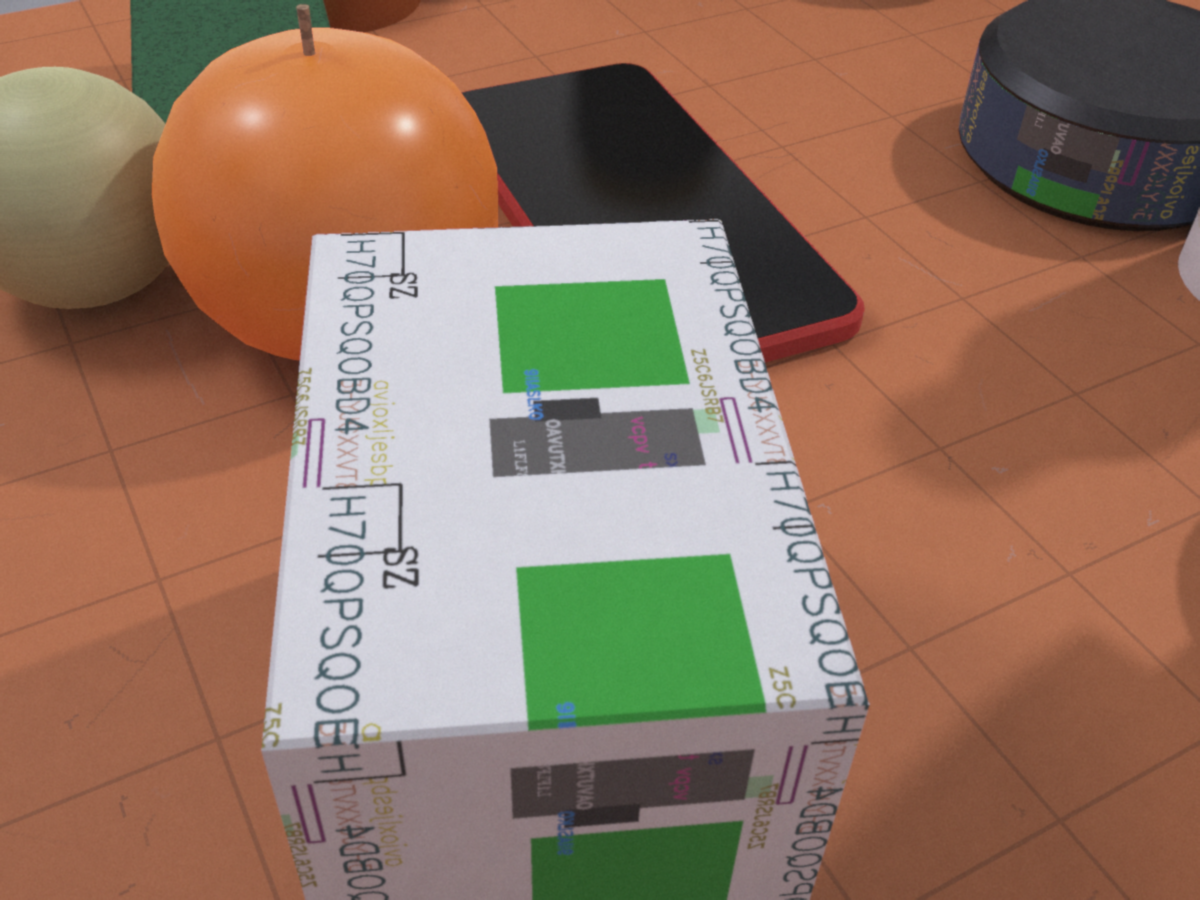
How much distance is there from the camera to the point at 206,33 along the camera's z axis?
369mm

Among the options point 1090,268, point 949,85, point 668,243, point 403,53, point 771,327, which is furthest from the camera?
point 949,85

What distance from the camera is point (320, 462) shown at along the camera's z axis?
0.558ft

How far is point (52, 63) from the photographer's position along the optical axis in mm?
404

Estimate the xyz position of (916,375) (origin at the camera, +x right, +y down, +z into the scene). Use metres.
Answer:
(0.077, -0.018, 0.305)

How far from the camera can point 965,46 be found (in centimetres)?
43.0

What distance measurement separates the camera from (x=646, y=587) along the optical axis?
156mm

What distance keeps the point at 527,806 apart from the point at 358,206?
0.469 feet

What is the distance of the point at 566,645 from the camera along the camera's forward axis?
0.149 meters

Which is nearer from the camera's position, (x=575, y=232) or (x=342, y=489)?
(x=342, y=489)

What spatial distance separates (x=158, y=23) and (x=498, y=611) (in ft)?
0.950

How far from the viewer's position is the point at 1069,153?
339 millimetres

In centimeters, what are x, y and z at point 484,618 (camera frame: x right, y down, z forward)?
(-1.4, 2.0, 15.2)

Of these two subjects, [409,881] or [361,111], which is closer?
[409,881]

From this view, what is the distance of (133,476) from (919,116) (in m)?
0.261

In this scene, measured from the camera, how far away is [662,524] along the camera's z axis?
16.4 centimetres

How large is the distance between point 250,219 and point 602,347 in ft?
0.331

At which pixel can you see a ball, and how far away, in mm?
(76,189), 277 mm
